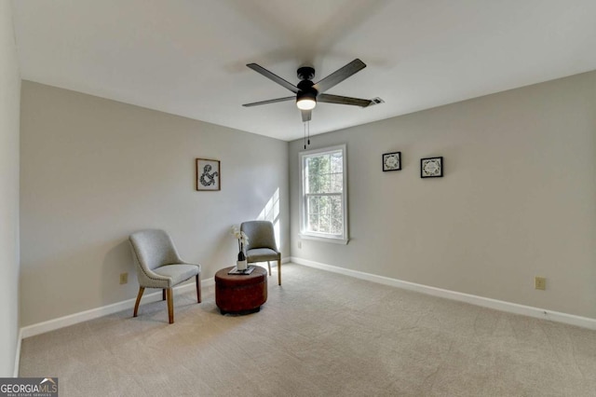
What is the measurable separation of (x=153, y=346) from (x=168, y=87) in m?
2.47

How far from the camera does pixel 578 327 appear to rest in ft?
8.07

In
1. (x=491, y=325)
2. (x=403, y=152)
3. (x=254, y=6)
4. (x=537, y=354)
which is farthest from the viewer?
(x=403, y=152)

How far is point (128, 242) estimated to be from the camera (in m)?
3.02

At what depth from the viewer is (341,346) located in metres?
2.21

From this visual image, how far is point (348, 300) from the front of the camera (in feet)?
10.5

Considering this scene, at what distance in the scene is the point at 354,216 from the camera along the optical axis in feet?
13.7

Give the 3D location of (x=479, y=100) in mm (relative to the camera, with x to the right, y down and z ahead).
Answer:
(2119, -1150, 3006)

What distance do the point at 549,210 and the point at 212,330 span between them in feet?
11.8

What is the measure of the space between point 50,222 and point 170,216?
1166 mm

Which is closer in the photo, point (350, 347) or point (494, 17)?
point (494, 17)

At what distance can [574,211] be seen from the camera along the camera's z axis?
8.27 feet

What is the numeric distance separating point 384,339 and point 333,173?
2.78 m

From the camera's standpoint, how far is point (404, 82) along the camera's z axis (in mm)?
2625

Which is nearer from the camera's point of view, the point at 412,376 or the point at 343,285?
the point at 412,376

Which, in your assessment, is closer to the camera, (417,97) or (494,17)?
(494,17)

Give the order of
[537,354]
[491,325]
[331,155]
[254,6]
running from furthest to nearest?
[331,155], [491,325], [537,354], [254,6]

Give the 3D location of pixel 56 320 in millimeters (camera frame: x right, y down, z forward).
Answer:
(-2405, 1210, 2557)

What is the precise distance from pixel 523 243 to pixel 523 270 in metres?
0.29

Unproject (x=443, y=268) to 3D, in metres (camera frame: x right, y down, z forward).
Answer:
(1.87, 0.90, 3.29)

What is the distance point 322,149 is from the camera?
15.0 feet

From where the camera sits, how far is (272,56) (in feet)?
6.97

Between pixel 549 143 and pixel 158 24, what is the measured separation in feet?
12.0
